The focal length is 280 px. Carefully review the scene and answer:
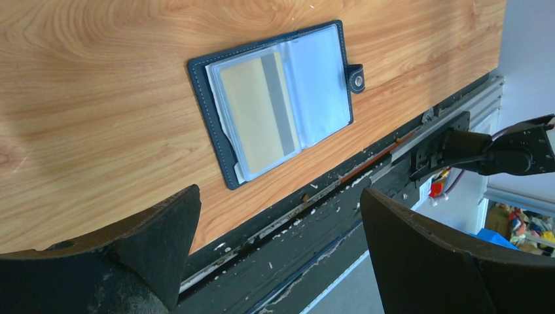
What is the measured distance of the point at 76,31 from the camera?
0.487 feet

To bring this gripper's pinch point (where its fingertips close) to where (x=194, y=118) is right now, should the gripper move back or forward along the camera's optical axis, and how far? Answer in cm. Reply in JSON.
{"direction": "forward", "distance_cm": 5.1}

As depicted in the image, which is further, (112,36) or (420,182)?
(420,182)

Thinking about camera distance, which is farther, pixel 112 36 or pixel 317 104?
pixel 317 104

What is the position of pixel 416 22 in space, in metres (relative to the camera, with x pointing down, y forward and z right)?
(-0.173, 0.352, 0.168)

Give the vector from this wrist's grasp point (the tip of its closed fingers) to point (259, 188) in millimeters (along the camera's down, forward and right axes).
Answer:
(8, 103, -19)

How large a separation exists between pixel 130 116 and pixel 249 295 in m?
0.197

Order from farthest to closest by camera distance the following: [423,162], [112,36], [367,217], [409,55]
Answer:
[423,162] → [409,55] → [112,36] → [367,217]

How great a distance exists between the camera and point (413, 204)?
460mm

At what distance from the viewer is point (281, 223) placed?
0.291 m

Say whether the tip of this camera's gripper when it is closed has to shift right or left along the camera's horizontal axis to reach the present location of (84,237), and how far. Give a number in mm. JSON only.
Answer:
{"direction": "left", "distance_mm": 56}

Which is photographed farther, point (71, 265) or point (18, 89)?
point (18, 89)

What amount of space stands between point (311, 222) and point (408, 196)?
0.211 metres

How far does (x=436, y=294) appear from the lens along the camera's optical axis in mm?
77

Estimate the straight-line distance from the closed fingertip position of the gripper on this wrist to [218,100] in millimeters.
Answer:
89

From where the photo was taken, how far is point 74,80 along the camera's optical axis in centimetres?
15.3

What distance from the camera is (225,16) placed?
0.648ft

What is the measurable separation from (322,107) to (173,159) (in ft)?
0.463

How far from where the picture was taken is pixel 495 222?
14.031ft

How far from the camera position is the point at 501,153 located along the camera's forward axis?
0.386 meters

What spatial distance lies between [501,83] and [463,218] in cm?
32.0

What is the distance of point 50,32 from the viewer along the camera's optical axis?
0.466 feet

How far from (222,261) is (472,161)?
39.8 cm

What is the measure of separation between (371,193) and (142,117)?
14.5 cm

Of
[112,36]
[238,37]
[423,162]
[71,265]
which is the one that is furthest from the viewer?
[423,162]

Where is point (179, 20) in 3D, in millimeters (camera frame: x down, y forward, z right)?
(-89, 179, -66)

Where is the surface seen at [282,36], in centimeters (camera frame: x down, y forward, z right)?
(-9.9, 22.8, 0.0)
